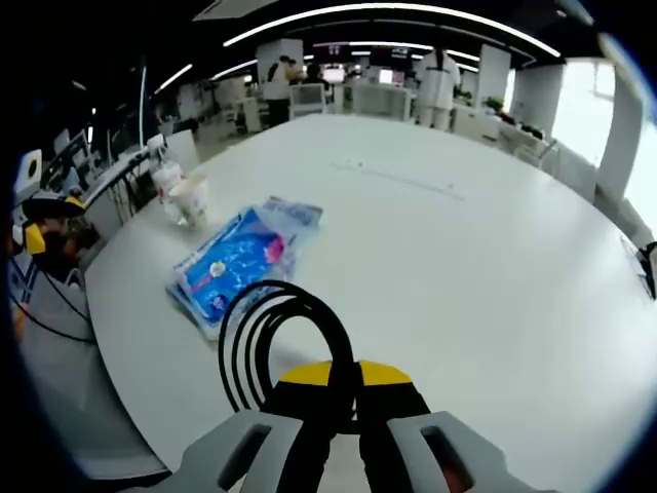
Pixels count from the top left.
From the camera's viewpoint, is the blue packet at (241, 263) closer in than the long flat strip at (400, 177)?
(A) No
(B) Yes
(B) Yes

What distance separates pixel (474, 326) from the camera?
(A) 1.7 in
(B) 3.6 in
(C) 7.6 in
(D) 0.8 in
(C) 7.6 in

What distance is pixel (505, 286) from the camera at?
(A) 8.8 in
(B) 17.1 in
(A) 8.8 in

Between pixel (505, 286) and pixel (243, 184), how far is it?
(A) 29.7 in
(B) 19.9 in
(B) 19.9 in

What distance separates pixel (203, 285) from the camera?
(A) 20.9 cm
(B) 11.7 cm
(A) 20.9 cm

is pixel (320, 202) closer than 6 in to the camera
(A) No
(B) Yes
(A) No

